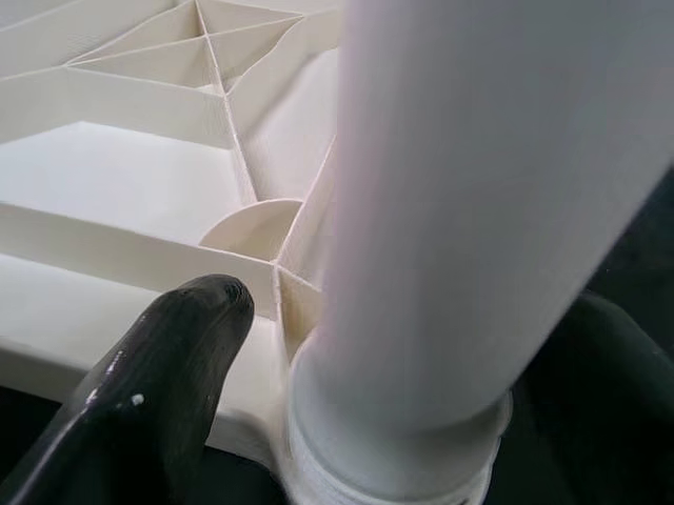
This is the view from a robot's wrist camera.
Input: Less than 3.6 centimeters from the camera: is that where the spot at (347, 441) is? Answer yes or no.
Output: No
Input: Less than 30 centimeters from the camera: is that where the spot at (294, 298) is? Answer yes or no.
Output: Yes
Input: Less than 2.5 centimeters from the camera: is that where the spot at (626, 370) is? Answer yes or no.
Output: No
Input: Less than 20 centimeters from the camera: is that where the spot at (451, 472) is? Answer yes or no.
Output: Yes
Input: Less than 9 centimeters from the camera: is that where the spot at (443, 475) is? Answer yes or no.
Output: Yes
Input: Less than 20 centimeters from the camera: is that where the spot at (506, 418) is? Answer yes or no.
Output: Yes
